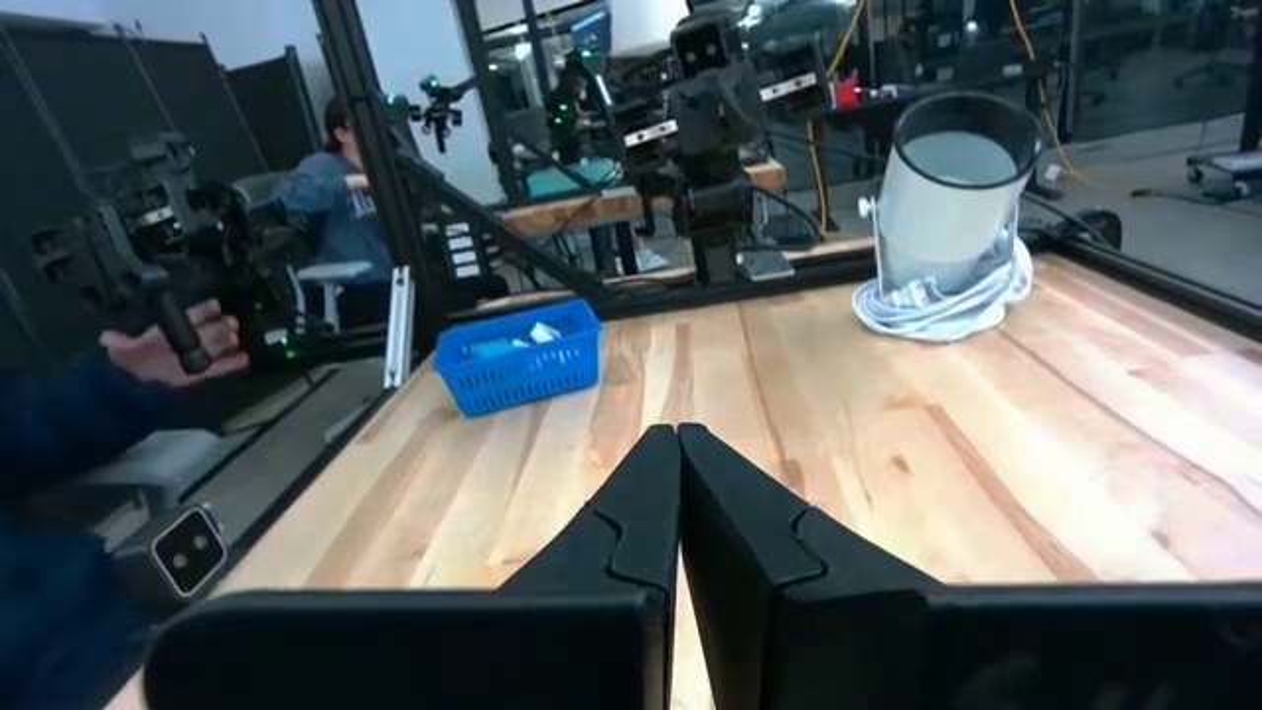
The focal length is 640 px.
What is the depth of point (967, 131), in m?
0.54
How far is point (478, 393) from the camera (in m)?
0.58
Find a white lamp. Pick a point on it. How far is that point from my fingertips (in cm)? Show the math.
Where the fingertips would meet: pixel (692, 459), depth ≈ 10.9 cm
White lamp: pixel (953, 257), depth ≈ 54.4 cm
Ahead = object depth - fingertip depth = 54.4 - 10.9 = 43.5 cm
Right of the fingertips ≈ 26.6 cm
Down from the fingertips ≈ -9.8 cm
Straight-line distance = √(ahead² + right² + down²) = √(43.5² + 26.6² + (-9.8)²) = 51.9 cm
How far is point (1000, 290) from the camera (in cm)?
55.0
